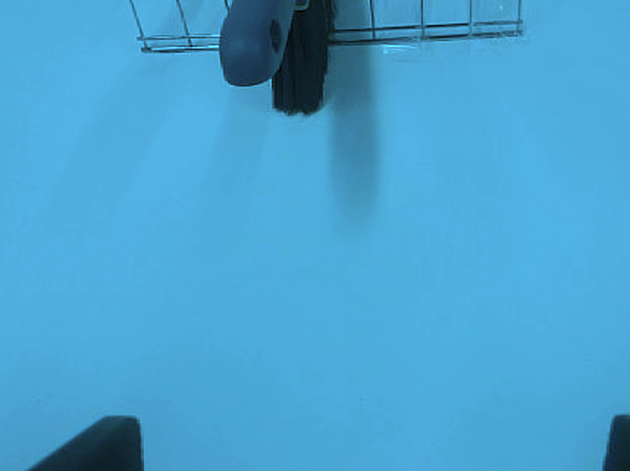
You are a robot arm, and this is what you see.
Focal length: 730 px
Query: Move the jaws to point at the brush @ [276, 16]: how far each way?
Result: left 41 millimetres, up 62 millimetres
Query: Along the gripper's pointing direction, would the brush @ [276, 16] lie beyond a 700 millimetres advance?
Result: no
